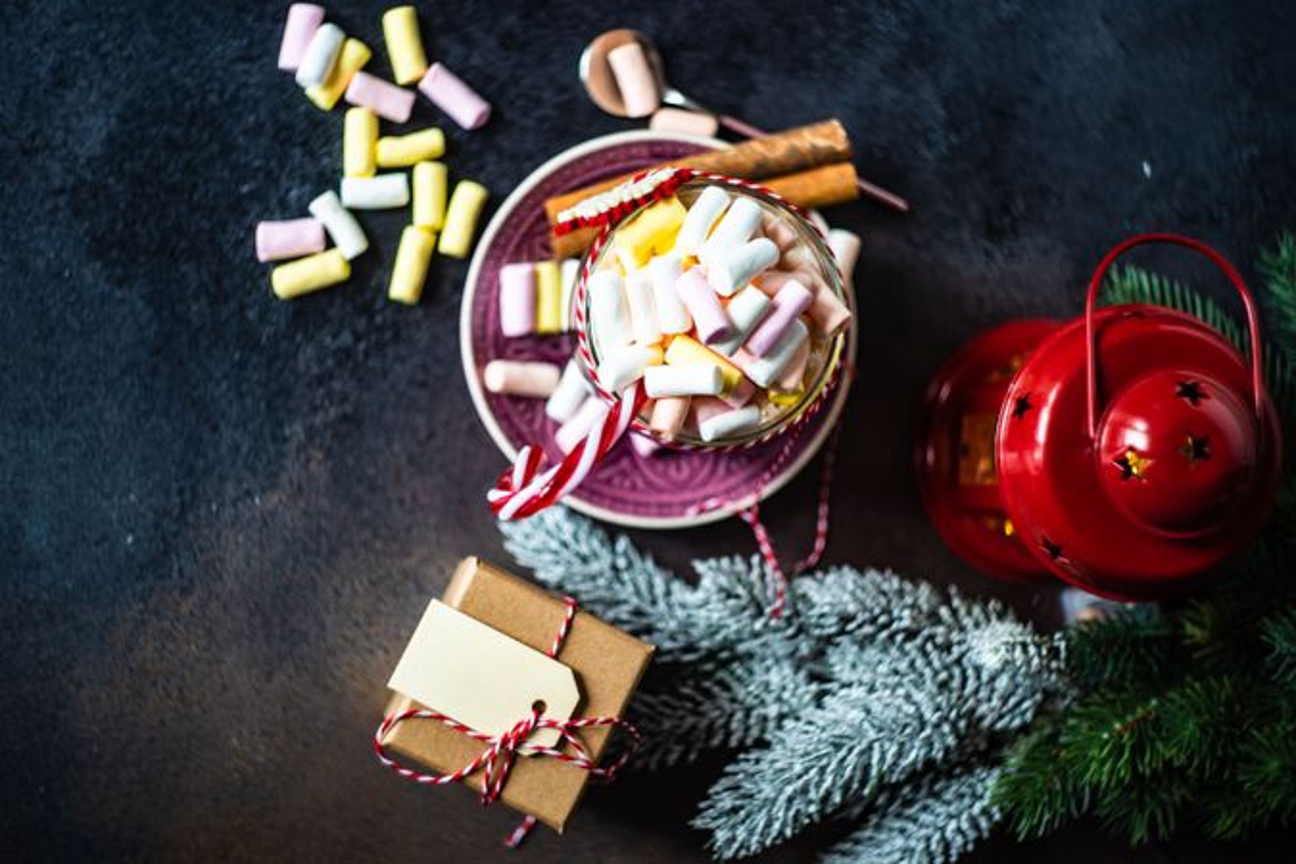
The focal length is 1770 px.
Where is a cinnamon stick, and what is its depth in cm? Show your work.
Position in the image: (788, 185)
Opposite edges: (553, 246), (853, 177)
Apparent span = √((853 − 553)² + (246 − 177)²) = 308 px
Physical span ≈ 12.5 cm
Distance from the camera = focal length × physical span / apparent span = 1770 × 12.5 / 308 = 71.8 cm
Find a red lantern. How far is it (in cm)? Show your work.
Position in the image: (1101, 446)
Opposite edges: (920, 477), (1273, 415)
Apparent span = √((1273 − 920)² + (477 − 415)²) = 358 px
Physical span ≈ 12.7 cm
Distance from the camera = focal length × physical span / apparent span = 1770 × 12.7 / 358 = 62.8 cm
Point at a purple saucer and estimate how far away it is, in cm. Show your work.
Position in the image: (528, 421)
Opposite edges: (513, 194), (697, 521)
Apparent span = √((697 − 513)² + (521 − 194)²) = 375 px
Physical span ≈ 15.2 cm
Distance from the camera = focal length × physical span / apparent span = 1770 × 15.2 / 375 = 71.7 cm
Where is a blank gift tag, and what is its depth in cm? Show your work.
Position in the image: (482, 674)
Opposite edges: (406, 648), (575, 709)
Apparent span = √((575 − 406)² + (709 − 648)²) = 180 px
Physical span ≈ 6.7 cm
Distance from the camera = focal length × physical span / apparent span = 1770 × 6.7 / 180 = 65.9 cm
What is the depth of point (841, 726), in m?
0.672
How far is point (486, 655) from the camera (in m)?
0.663
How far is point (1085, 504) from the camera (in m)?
0.628
